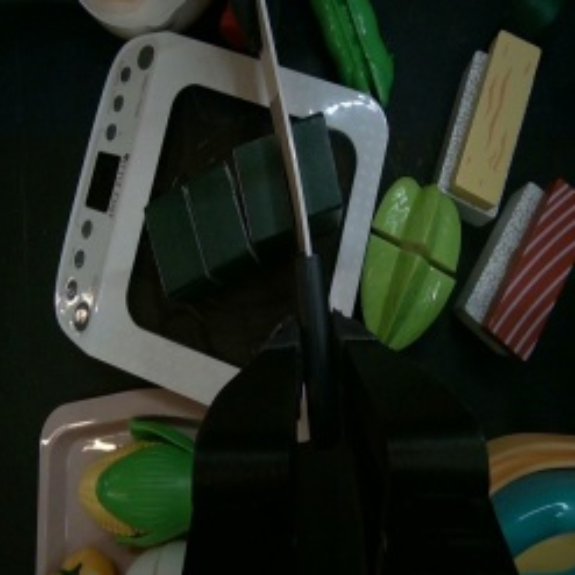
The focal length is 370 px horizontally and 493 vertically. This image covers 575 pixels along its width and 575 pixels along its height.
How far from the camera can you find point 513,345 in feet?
0.685

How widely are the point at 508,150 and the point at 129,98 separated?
0.793ft

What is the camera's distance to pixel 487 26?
257 mm

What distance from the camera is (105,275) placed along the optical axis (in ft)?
0.751

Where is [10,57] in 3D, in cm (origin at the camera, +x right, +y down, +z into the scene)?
(-21.6, -13.5, 28.3)

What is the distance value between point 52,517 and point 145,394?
0.092m

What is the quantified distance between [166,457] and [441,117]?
245 mm

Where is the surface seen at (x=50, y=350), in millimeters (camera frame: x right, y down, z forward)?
(-170, 34, 260)

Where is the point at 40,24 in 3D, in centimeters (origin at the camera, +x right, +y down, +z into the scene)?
(-19.3, -15.5, 28.4)

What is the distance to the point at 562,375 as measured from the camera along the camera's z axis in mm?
235

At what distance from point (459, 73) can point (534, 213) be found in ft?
0.294

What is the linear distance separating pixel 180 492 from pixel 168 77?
194 millimetres

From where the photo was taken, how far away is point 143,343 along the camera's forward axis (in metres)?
0.222

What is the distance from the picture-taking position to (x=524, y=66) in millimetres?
225

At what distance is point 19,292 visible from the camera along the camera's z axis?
26.5 cm

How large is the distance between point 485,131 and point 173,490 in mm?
246

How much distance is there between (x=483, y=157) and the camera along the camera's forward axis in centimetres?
21.7

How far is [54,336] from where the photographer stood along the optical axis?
0.856 ft
